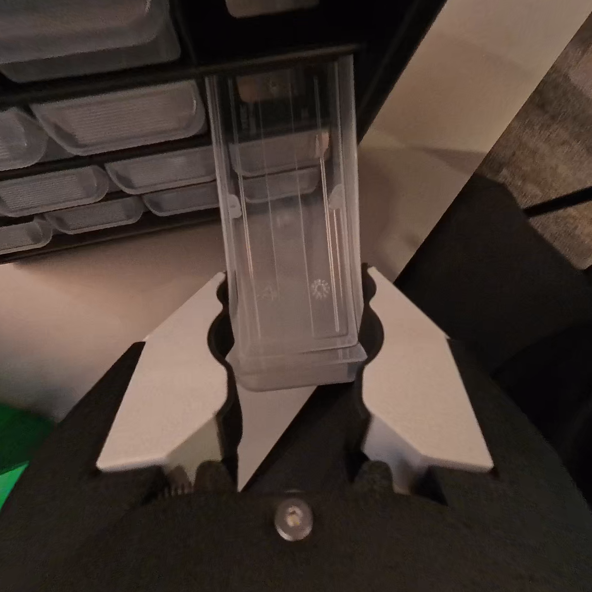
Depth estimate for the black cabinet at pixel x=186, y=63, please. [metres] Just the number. 0.105
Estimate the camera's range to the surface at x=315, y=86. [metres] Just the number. 0.129
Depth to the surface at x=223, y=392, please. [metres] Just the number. 0.075
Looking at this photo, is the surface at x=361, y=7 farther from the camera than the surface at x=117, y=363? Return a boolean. True
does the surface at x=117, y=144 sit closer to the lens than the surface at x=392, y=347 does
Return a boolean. False
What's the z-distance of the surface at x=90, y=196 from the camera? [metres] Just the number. 0.161
